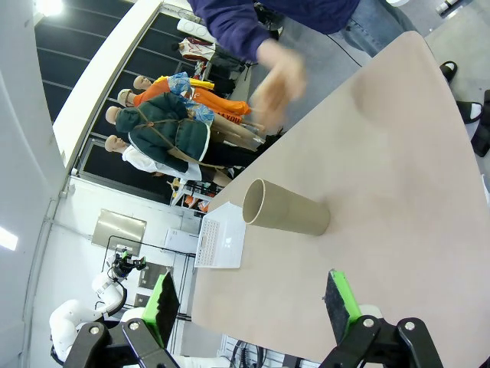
[request] Find the true width of the cup.
(a) 72 mm (b) 46 mm
[reply] (a) 72 mm
[request] distance from the cup at x=285, y=209 to the basket at x=207, y=240?
(a) 2535 mm (b) 625 mm (c) 1259 mm
[reply] (b) 625 mm
[request] Along the viewing direction, how far away is the basket?
(a) 1045 mm (b) 1775 mm
[reply] (a) 1045 mm
